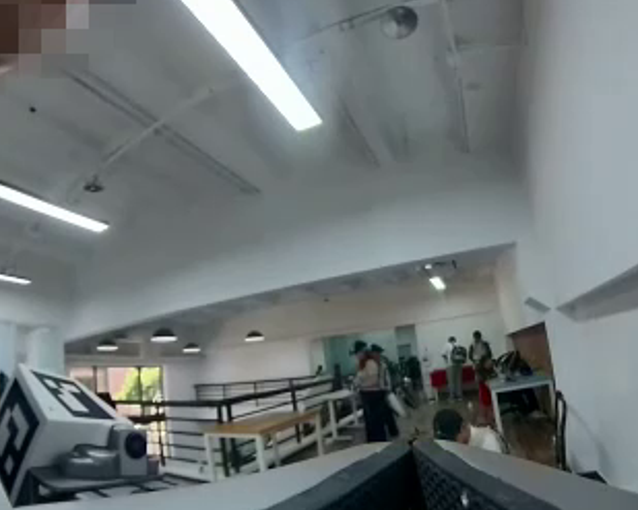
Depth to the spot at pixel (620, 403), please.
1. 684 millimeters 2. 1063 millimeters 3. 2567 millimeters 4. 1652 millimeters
2

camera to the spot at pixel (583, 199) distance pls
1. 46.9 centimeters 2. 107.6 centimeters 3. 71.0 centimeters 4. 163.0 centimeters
2

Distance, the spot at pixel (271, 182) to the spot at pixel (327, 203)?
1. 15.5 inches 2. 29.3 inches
2

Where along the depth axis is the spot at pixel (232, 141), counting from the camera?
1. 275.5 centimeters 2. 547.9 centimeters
1

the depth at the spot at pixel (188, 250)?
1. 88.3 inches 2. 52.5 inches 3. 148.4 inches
3

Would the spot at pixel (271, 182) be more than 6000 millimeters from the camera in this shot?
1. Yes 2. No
2

